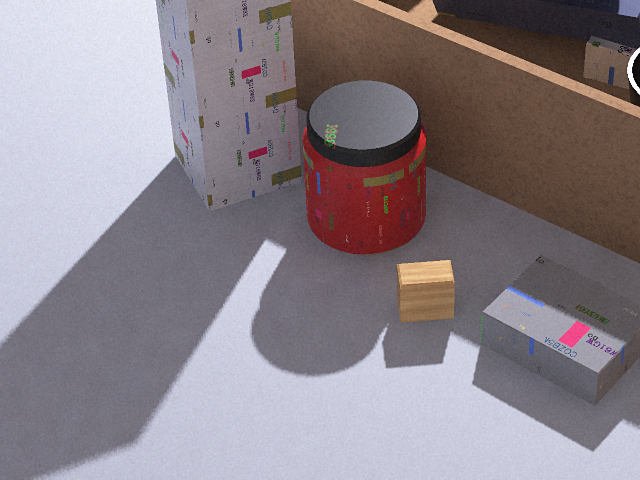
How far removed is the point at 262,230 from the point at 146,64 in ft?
0.70

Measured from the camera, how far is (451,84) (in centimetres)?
117.6

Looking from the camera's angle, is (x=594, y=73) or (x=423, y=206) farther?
(x=594, y=73)

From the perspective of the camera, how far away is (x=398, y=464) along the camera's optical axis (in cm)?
104.4

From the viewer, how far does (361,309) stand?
114.1 cm

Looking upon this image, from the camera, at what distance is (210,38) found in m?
1.12

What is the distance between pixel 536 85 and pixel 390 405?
230 mm

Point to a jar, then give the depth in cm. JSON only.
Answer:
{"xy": [365, 167], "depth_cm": 112.3}

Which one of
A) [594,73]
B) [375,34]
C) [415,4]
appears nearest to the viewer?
[375,34]

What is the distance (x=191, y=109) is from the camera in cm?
117.0

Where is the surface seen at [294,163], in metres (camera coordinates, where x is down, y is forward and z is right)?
(-0.054, 1.220, -0.018)

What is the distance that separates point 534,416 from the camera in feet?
3.50

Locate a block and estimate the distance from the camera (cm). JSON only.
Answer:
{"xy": [425, 291], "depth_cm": 111.1}

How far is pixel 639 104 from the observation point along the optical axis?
3.817 feet

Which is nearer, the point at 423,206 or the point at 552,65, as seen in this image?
the point at 423,206

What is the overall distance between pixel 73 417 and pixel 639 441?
0.35 meters

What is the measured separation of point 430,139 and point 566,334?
209mm

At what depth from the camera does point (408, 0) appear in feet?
4.55

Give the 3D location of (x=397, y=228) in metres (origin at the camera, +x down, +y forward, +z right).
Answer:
(-0.008, 1.161, 0.052)
